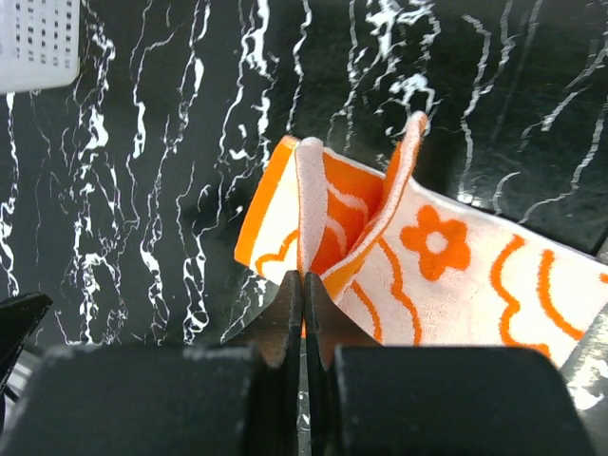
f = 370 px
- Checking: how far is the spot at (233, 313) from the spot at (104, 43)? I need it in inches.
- About 11.2 inches, straight-line.
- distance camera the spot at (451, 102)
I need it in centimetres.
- Maybe 25.9 centimetres.
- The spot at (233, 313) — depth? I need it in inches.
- Approximately 14.1 inches.
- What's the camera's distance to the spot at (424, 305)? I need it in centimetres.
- Looks like 28.1 centimetres.
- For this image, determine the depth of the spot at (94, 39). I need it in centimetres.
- Roughly 34.9 centimetres from the viewpoint.
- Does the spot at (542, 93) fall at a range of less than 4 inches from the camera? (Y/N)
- N
